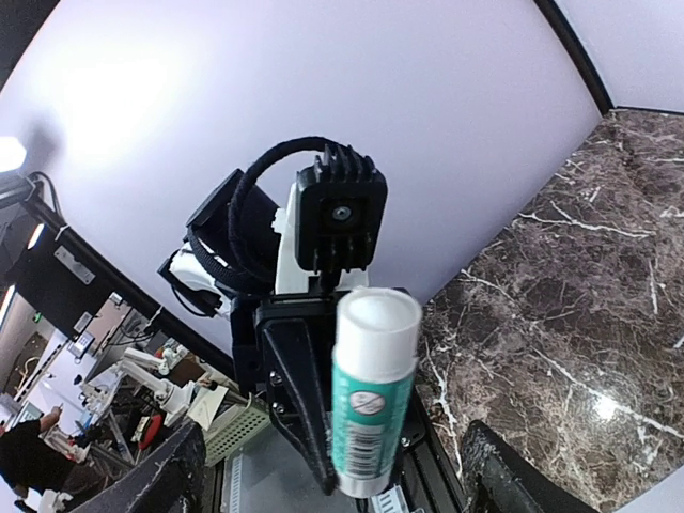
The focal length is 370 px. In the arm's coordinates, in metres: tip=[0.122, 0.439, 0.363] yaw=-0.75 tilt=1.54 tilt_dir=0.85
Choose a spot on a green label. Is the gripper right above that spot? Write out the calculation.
Green label: pixel (369, 410)
Going straight down, the gripper lands: below the image
Error right in the image ≈ 0.011 m
Error up in the image ≈ 0.007 m
Image right, in the arm's axes = (cos(yaw), sin(yaw)) = (cos(-0.75), sin(-0.75)) = (0.732, -0.682)
Image up, in the arm's axes = (-sin(yaw), cos(yaw)) = (0.682, 0.732)
Move = error right × image right + error up × image up = 0.011 × (0.732, -0.682) + 0.007 × (0.682, 0.732) = (0.013, -0.002) m
New position = tip + move = (0.122, 0.439) + (0.013, -0.002) = (0.135, 0.437) m
Length of the move = √(0.013² + (-0.002)²) = 0.013 m
Lined up (within 0.02 m)? 0.013 < 0.02, so yes
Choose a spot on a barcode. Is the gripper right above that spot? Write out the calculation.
Barcode: pixel (364, 438)
Going straight down, the gripper lands: below the image
Error right in the image ≈ 0.002 m
Error up in the image ≈ 0.006 m
Image right, in the arm's axes = (cos(yaw), sin(yaw)) = (cos(-0.75), sin(-0.75)) = (0.732, -0.682)
Image up, in the arm's axes = (-sin(yaw), cos(yaw)) = (0.682, 0.732)
Move = error right × image right + error up × image up = 0.002 × (0.732, -0.682) + 0.006 × (0.682, 0.732) = (0.006, 0.003) m
New position = tip + move = (0.122, 0.439) + (0.006, 0.003) = (0.128, 0.442) m
Length of the move = √(0.006² + 0.003²) = 0.007 m
Lined up (within 0.02 m)? 0.007 < 0.02, so yes
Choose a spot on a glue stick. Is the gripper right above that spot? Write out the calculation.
Glue stick: pixel (378, 320)
Going straight down, the gripper lands: below the image
Error right in the image ≈ 0.031 m
Error up in the image ≈ 0.014 m
Image right, in the arm's axes = (cos(yaw), sin(yaw)) = (cos(-0.75), sin(-0.75)) = (0.732, -0.682)
Image up, in the arm's axes = (-sin(yaw), cos(yaw)) = (0.682, 0.732)
Move = error right × image right + error up × image up = 0.031 × (0.732, -0.682) + 0.014 × (0.682, 0.732) = (0.032, -0.011) m
New position = tip + move = (0.122, 0.439) + (0.032, -0.011) = (0.154, 0.428) m
Length of the move = √(0.032² + (-0.011)²) = 0.034 m
Lined up (within 0.02 m)? 0.034 ≥ 0.02, so no
